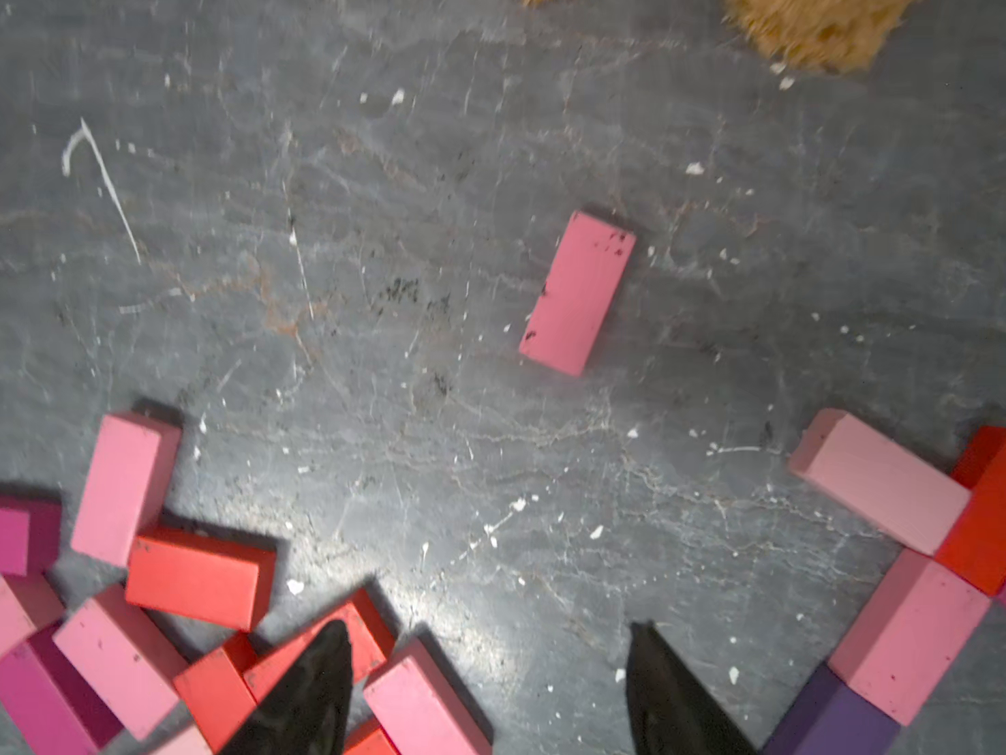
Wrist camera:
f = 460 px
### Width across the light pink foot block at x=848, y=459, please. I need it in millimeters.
The width of the light pink foot block at x=848, y=459 is 31 millimetres.

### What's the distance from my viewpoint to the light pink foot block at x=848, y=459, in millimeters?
The range from the camera to the light pink foot block at x=848, y=459 is 189 millimetres.

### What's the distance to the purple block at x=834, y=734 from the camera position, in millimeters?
The purple block at x=834, y=734 is at a depth of 190 millimetres.

